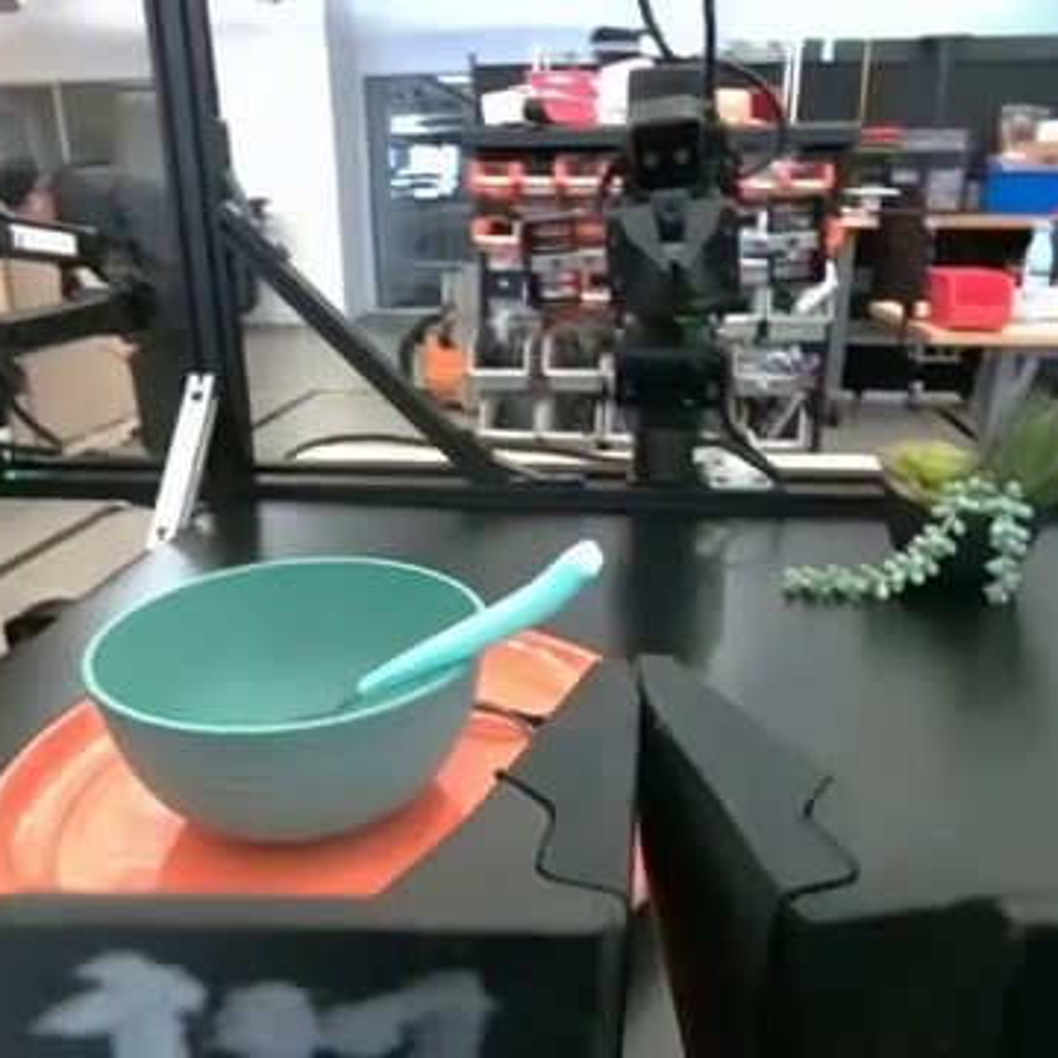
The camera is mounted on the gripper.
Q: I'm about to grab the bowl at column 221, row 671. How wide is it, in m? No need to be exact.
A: 0.13
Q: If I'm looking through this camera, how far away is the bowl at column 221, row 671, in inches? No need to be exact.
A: 16
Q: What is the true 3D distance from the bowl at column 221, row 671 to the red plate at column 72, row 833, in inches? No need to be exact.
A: 3
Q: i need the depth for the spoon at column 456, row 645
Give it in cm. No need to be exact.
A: 33
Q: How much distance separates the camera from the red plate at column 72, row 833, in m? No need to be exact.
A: 0.36
